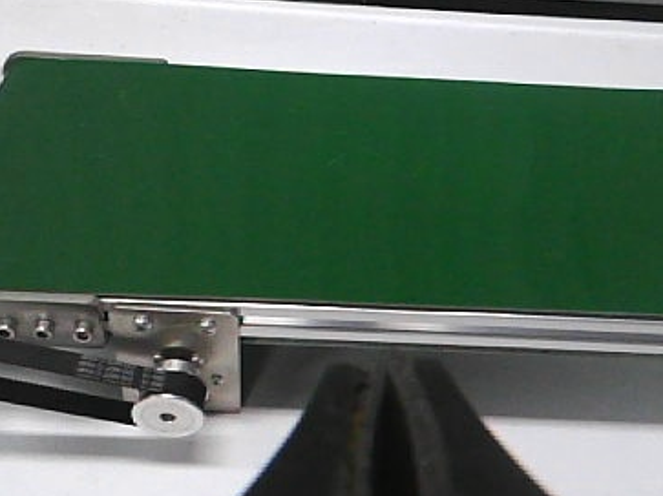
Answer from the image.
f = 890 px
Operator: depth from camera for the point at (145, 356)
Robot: The point at (145, 356) appears at a camera distance of 36.2cm.
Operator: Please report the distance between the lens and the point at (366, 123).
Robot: Seen from the camera, the point at (366, 123) lies at a depth of 42.0cm.
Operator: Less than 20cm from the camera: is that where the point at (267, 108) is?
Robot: No
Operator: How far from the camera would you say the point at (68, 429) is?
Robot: In camera coordinates, the point at (68, 429) has a depth of 38.6cm.
